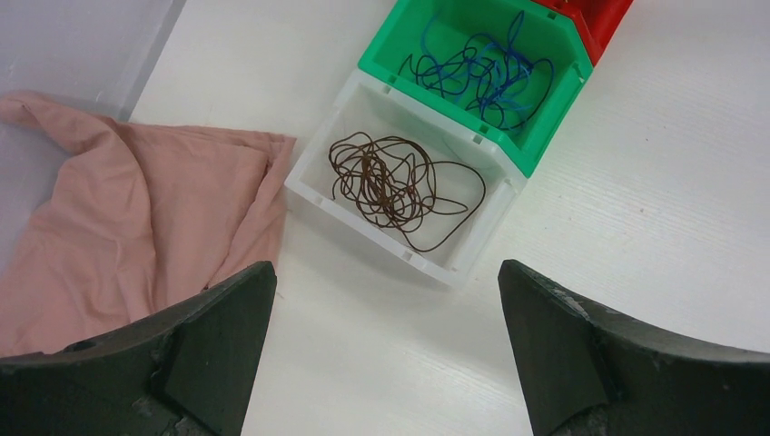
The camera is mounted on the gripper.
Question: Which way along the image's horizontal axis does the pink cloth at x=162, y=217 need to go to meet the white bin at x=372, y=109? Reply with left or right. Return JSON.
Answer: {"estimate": "right"}

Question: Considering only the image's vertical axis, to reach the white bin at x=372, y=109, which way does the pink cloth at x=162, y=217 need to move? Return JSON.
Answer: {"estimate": "up"}

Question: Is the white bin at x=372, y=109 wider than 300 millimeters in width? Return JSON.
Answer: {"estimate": false}

